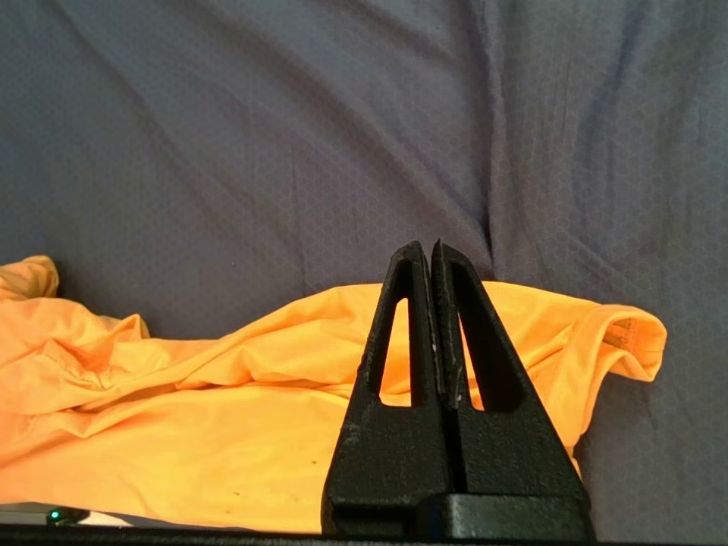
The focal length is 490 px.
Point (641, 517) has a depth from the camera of 27.1 cm.
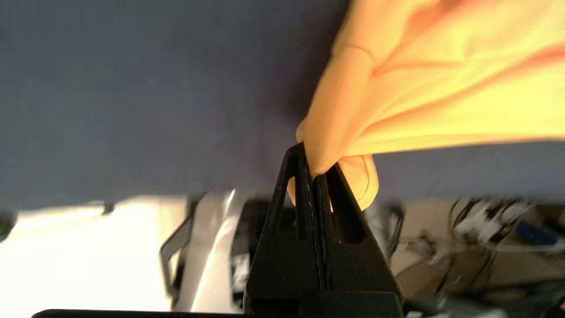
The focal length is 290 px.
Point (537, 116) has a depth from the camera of 17.2 cm.
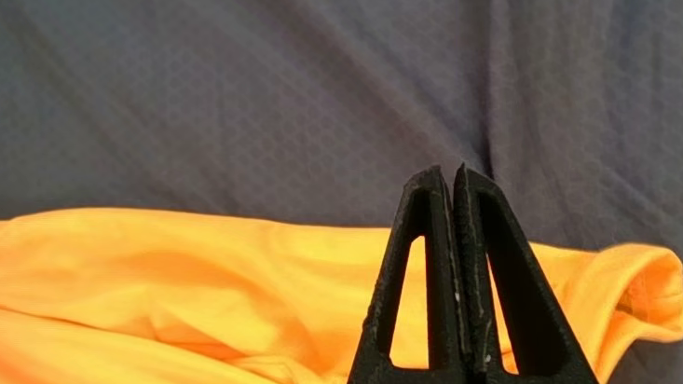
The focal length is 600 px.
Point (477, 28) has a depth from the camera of 28.2 cm.
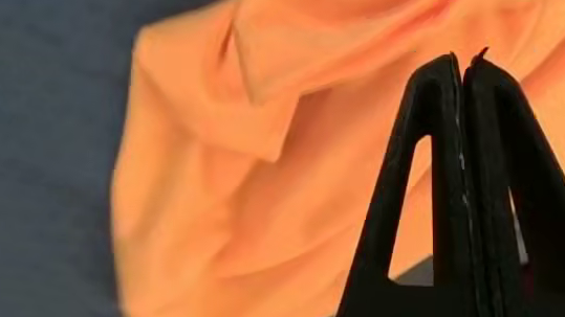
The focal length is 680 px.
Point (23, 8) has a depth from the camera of 22.3 cm.
